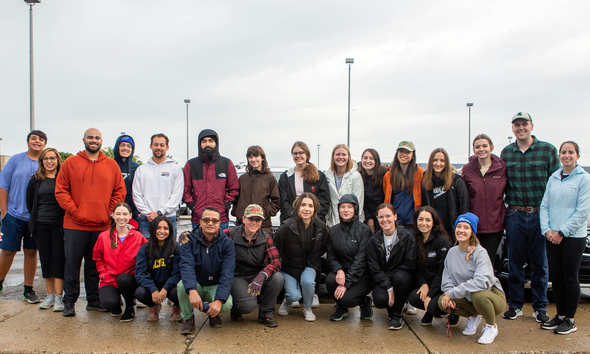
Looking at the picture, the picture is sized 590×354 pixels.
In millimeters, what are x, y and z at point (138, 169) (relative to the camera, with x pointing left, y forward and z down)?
(2020, 5328, -92)

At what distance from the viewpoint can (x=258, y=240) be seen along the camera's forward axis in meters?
4.55

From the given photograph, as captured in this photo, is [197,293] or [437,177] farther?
[437,177]

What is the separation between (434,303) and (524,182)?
1766 mm

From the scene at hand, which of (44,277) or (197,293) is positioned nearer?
(197,293)

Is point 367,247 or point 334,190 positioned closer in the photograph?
point 367,247

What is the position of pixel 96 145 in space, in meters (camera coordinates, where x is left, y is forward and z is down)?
(2.36, 4.90, -0.38)

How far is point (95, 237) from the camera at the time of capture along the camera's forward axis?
485cm

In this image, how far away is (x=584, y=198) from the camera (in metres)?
4.09

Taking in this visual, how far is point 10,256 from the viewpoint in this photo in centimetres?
514

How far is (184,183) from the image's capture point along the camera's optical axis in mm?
5406

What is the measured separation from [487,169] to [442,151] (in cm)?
55

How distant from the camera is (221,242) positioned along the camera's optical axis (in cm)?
438

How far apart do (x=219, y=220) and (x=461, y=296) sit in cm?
255

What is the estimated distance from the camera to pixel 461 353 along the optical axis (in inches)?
144

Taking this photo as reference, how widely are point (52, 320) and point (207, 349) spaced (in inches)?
78.1

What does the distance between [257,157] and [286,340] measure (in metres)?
2.36

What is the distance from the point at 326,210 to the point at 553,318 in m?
2.76

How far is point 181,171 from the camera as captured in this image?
538 centimetres

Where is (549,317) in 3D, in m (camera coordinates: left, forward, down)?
(-2.84, 4.59, 1.57)

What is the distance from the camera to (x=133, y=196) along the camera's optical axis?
17.3ft
